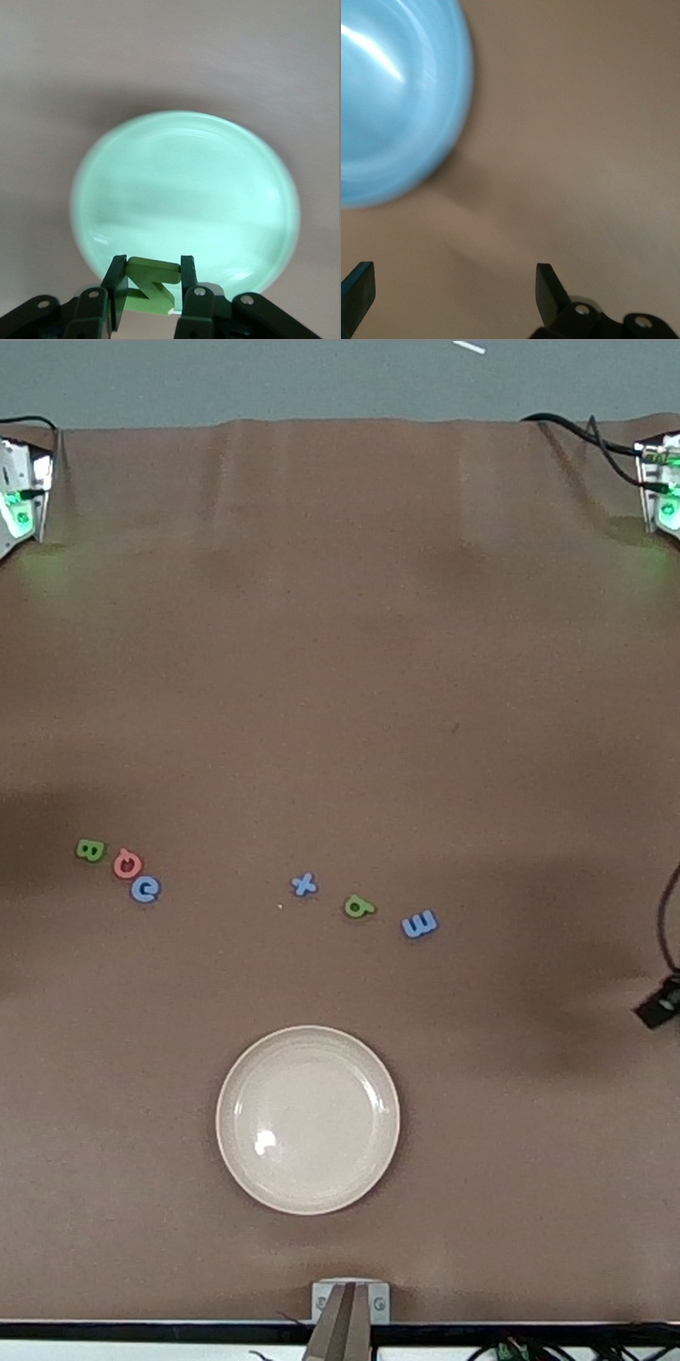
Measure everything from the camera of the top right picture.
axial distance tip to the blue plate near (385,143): 0.061 meters
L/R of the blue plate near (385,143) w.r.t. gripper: left
